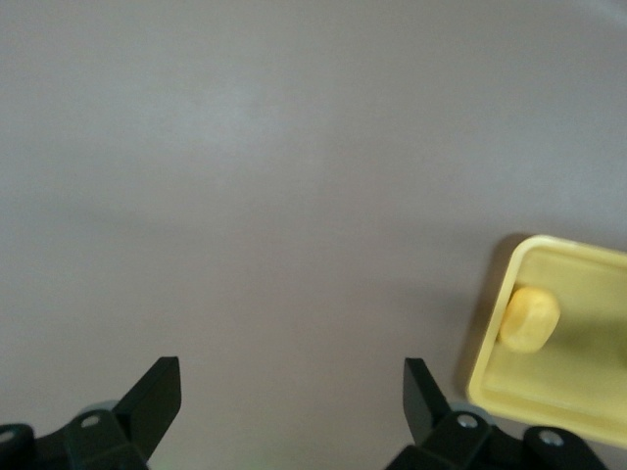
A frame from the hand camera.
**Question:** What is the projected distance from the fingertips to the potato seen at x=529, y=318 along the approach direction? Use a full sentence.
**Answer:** The forward offset of the potato seen at x=529, y=318 from the gripper's fingertips along the approach axis is 0.329 meters.

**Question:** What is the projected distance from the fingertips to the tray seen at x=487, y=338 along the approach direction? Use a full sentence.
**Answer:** The forward offset of the tray seen at x=487, y=338 from the gripper's fingertips along the approach axis is 0.356 meters.

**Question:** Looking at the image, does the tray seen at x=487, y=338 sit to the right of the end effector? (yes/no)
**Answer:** yes

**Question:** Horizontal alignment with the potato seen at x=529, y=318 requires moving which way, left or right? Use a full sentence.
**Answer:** With the gripper as reference, the potato seen at x=529, y=318 sits to the right.

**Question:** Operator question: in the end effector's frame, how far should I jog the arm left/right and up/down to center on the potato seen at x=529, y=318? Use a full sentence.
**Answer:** In the gripper's own frame, pointing the fingers straight at the potato seen at x=529, y=318 calls for a shift of 0.291 meters to the right and 0.072 meters down.

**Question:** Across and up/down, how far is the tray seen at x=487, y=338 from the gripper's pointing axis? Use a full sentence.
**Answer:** The sideways and vertical offset from the gripper's axis to the tray seen at x=487, y=338 is 0.249 meters to the right and 0.108 meters down.

